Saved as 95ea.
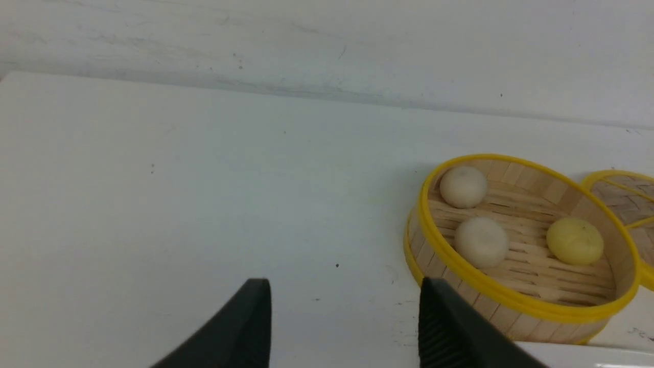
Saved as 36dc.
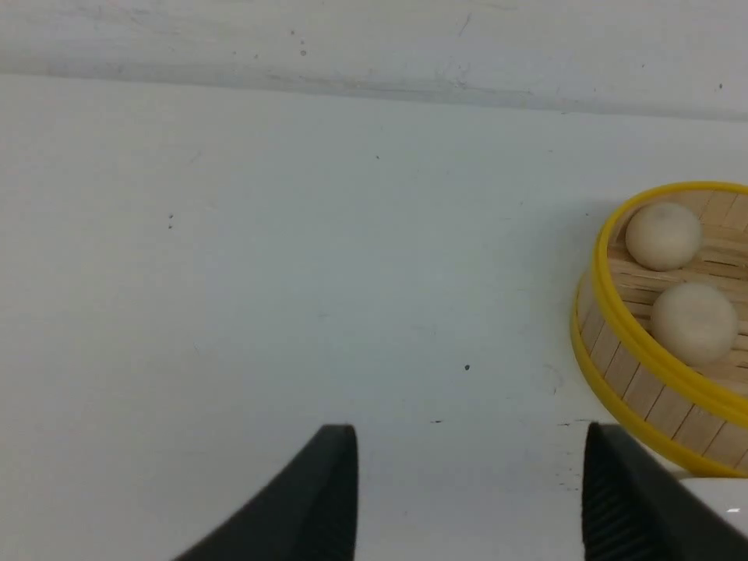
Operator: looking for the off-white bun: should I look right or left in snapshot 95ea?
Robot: right
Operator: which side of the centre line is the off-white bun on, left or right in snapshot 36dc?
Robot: right
